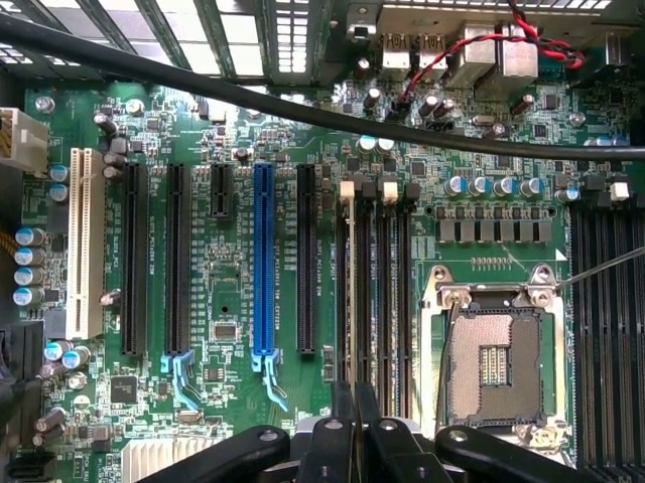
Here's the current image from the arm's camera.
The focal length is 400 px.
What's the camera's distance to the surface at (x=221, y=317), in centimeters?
19.4

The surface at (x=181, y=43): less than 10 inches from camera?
yes

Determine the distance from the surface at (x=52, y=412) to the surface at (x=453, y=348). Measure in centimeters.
19.4

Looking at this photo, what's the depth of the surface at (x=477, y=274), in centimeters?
20.4

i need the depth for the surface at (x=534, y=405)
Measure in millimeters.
202

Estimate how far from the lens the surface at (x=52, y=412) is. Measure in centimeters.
18.3

